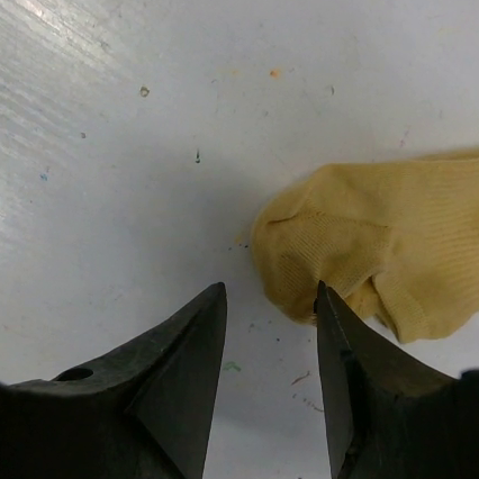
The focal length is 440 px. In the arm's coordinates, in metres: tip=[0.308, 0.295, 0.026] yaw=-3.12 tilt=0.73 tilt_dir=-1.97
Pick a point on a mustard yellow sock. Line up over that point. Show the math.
Mustard yellow sock: pixel (430, 241)
Going straight down, the gripper lands at: (259, 284)
Error right in the image ~ 0.070 m
Error up in the image ~ 0.011 m
Image right, in the arm's axes = (cos(yaw), sin(yaw)) = (cos(-3.12), sin(-3.12)) = (-1.000, -0.022)
Image up, in the arm's axes = (-sin(yaw), cos(yaw)) = (0.022, -1.000)
Move = error right * image right + error up * image up = 0.070 * (-1.000, -0.022) + 0.011 * (0.022, -1.000) = (-0.070, -0.013) m
New position = tip + move = (0.308, 0.295) + (-0.070, -0.013) = (0.238, 0.282) m
Length of the move = sqrt((-0.070)**2 + (-0.013)**2) = 0.071 m
Already lined up (within 0.02 m)? 0.071 >= 0.02, so no
